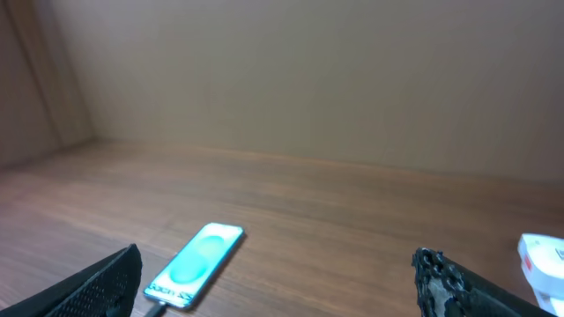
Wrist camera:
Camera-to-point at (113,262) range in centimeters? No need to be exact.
8 centimetres
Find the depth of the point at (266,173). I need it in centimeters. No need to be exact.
63 centimetres
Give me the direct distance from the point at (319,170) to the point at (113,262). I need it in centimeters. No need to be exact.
55 centimetres
